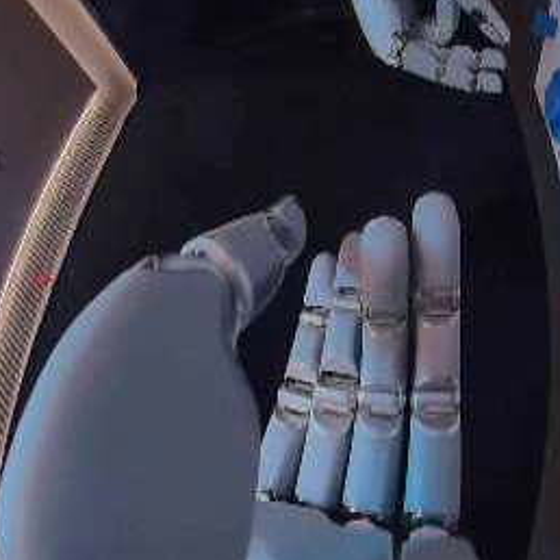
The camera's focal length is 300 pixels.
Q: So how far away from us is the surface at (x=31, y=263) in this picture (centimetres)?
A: About 104.6 centimetres from the camera.
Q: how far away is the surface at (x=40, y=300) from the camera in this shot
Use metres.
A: About 1.050 metres.
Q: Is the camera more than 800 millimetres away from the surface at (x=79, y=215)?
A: Yes
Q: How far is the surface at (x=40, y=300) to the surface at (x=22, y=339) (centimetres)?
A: That's roughly 16.9 centimetres.
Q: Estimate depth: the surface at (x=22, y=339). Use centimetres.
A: Around 96.3 centimetres.
